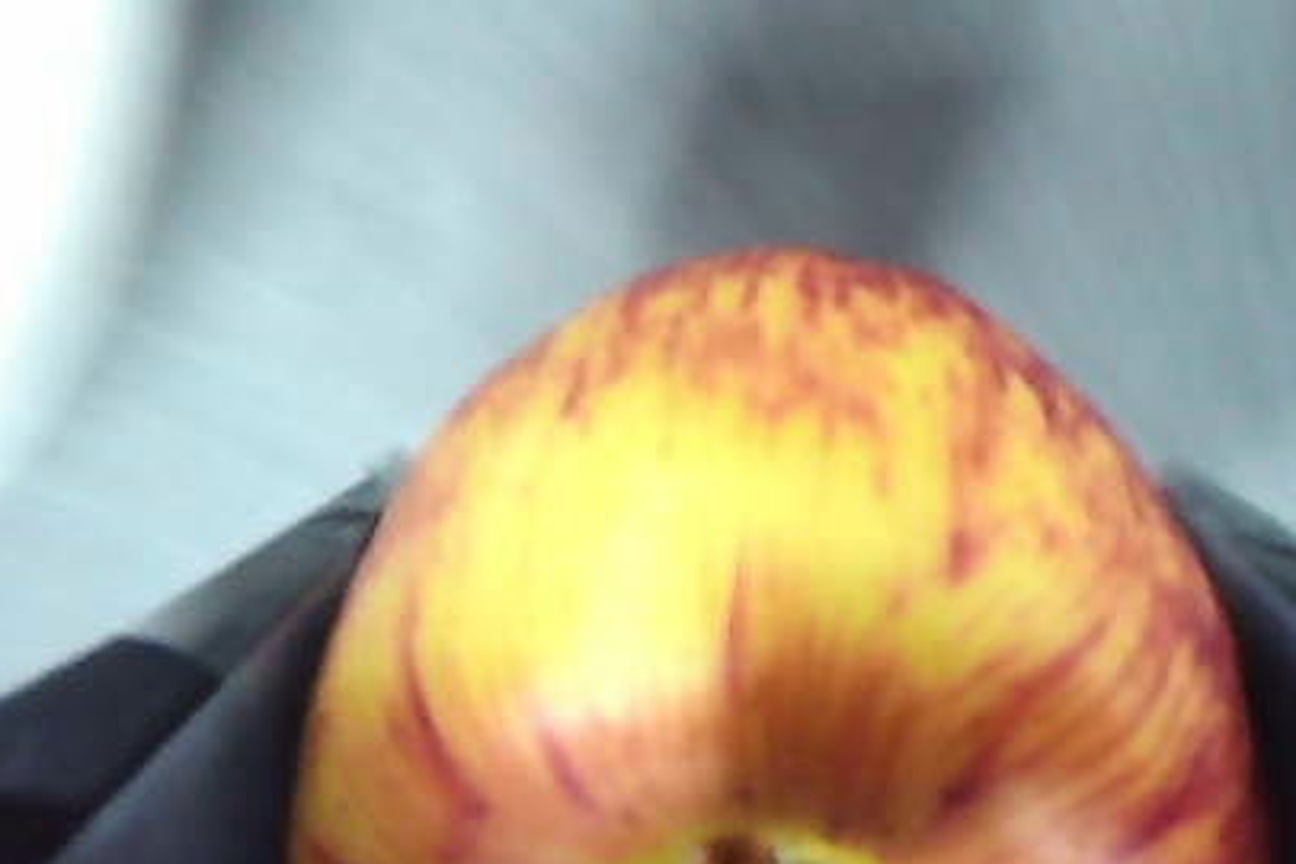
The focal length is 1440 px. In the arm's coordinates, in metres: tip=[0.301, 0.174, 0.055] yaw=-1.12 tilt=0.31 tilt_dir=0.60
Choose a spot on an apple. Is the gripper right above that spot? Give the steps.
Apple: pixel (776, 667)
Spot straight below the gripper: (782, 505)
Gap right in the image ~ 0.002 m
Gap up in the image ~ 0.005 m, after correcting for the viewing angle (in raw pixels, the point is below the landing spot)
Image right, in the arm's axes = (cos(yaw), sin(yaw)) = (cos(-1.12), sin(-1.12)) = (0.436, -0.900)
Image up, in the arm's axes = (-sin(yaw), cos(yaw)) = (0.900, 0.436)
Move = gap right * image right + gap up * image up = 0.002 * (0.436, -0.900) + 0.005 * (0.900, 0.436) = (0.005, 0.000) m
Target = tip + move = (0.301, 0.174) + (0.005, 0.000) = (0.306, 0.174) m
Distance to move = sqrt(0.005**2 + 0.000**2) = 0.005 m
Lined up (within 0.02 m)? 0.005 < 0.02, so yes
